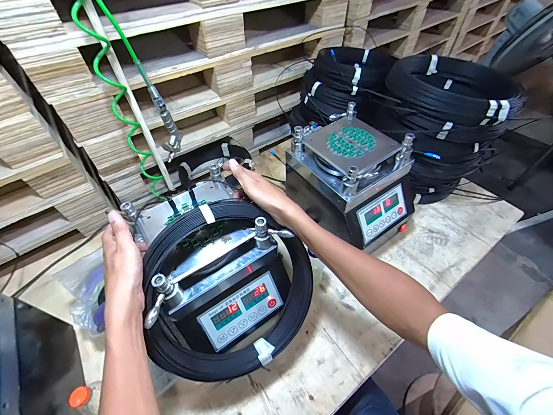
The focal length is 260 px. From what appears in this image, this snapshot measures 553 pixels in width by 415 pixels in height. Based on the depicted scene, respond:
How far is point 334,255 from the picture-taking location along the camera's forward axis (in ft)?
1.299

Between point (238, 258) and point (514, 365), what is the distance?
1.215 feet

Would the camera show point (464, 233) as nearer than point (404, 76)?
No

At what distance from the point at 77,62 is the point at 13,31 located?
0.361 ft

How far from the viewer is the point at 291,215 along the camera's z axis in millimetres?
414

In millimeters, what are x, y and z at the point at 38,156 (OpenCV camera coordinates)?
(-632, -135, 685)

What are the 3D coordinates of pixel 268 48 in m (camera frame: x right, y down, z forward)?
(-0.025, -0.535, 0.868)

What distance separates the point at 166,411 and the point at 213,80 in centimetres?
89.7

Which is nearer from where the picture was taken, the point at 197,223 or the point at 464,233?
the point at 197,223

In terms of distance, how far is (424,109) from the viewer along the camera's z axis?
0.620 meters

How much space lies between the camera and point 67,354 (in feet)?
1.942

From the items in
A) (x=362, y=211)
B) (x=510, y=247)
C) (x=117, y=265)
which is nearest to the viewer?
(x=117, y=265)

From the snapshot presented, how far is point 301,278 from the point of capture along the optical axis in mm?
501

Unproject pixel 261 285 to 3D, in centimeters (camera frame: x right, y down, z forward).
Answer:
(-3.0, 15.2, 50.3)

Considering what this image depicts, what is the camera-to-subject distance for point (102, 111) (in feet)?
2.319

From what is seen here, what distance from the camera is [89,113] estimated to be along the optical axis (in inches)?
27.28

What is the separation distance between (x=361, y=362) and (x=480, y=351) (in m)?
0.333

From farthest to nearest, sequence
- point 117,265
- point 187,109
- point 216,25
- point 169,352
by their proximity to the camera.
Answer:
point 187,109 > point 216,25 > point 169,352 > point 117,265

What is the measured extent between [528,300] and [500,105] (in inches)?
54.87

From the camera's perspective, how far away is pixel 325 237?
40.1 cm

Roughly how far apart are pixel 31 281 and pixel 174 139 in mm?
569

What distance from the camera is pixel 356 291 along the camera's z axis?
39.1cm

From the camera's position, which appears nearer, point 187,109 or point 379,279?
point 379,279
